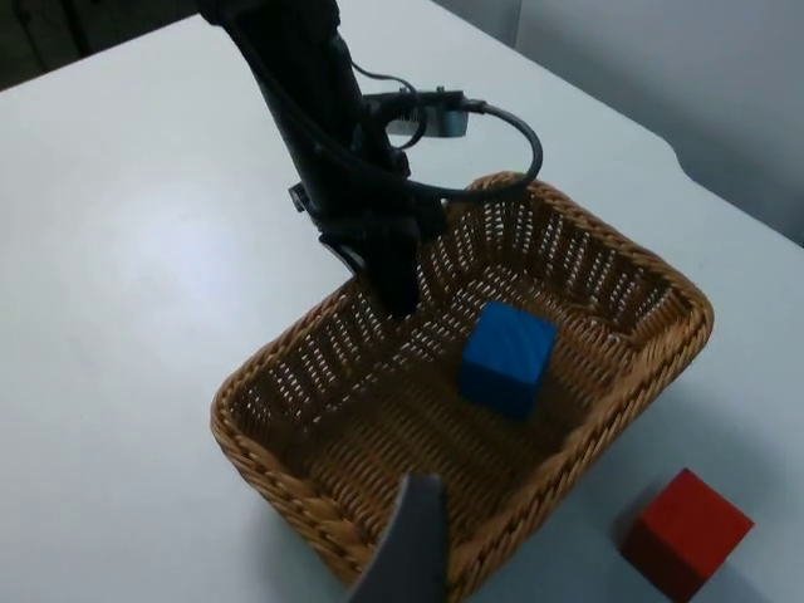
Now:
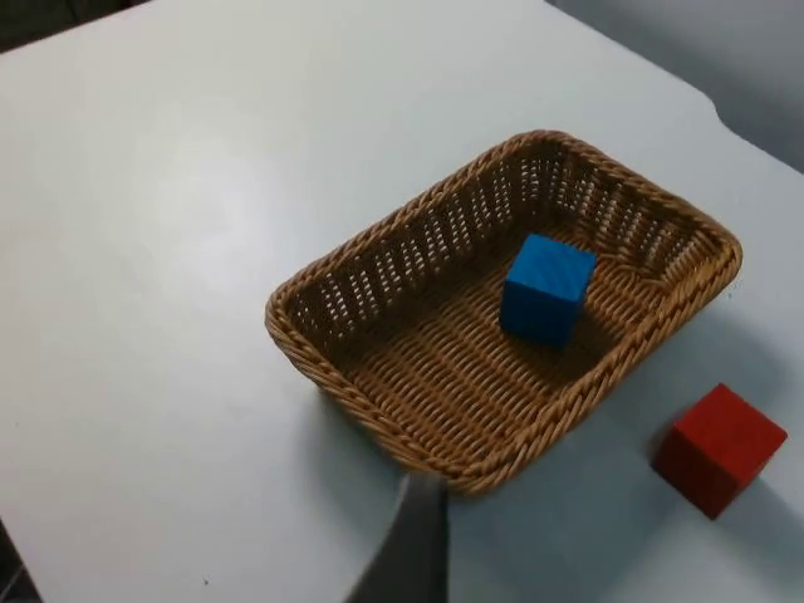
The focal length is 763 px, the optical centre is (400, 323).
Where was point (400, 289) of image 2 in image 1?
[359, 358]
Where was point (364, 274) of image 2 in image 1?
[318, 351]
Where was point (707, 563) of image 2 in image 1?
out of view
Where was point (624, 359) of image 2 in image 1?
[585, 452]
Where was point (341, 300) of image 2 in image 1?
[294, 382]
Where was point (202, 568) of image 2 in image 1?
out of view
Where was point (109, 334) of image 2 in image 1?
[55, 420]
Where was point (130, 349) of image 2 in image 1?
[76, 437]
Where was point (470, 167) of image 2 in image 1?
hidden
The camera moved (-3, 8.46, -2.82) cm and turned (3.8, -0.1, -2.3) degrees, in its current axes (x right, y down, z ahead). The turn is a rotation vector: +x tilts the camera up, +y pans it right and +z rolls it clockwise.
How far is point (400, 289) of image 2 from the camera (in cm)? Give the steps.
Match in image 1: (359, 358)
Lens distortion: small
Without the rotation = (359, 358) rotated by (-3.8, 0.1, 2.3) degrees = (358, 407)
Parallax in y = 407 - 289 = 118 px
Pixels from centre = 407 - 323 = 84 px
Depth = (focal length × move down - pixels from centre × move ahead) / parallax = (763 × 8.46 - 84 × (-2.82)) / 118 = (6454.98 - (-236.88)) / 118 = 6691.86 / 118 = 56.7 cm
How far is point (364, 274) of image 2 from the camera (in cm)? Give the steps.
Match in image 1: (318, 351)
Lens distortion: small
Without the rotation = (318, 351) rotated by (-3.8, 0.1, 2.3) degrees = (317, 399)
Parallax in y = 399 - 274 = 125 px
Pixels from centre = 399 - 323 = 76 px
Depth = (focal length × move down - pixels from centre × move ahead) / parallax = (763 × 8.46 - 76 × (-2.82)) / 125 = (6454.98 - (-214.32)) / 125 = 6669.3 / 125 = 53.4 cm
